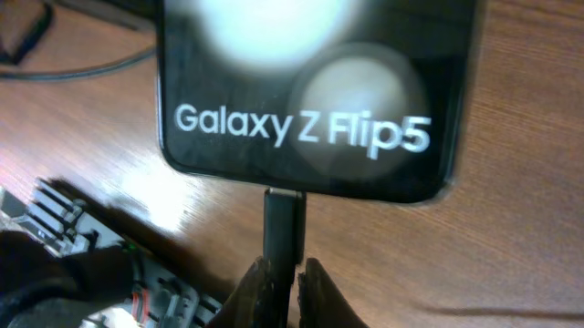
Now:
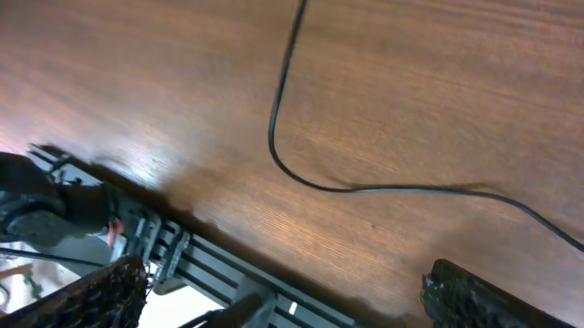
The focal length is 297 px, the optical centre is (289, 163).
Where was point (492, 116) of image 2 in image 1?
out of view
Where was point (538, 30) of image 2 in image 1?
out of view
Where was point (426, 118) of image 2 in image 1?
[572, 194]
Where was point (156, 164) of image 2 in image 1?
[189, 217]
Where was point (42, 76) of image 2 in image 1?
[51, 97]
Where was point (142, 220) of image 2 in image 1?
[175, 296]
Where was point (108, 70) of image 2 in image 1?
[127, 94]
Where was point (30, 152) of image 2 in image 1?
[39, 189]
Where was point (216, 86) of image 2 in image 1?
hidden
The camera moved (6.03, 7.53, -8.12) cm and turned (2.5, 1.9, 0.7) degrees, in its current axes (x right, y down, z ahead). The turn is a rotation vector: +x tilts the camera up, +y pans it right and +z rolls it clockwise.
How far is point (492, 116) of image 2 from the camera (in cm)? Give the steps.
Match in image 1: out of view, so can't triangulate
Depth ~ 28.2 cm
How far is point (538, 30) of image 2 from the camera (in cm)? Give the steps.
Match in image 1: out of view, so can't triangulate
Depth ~ 27.7 cm
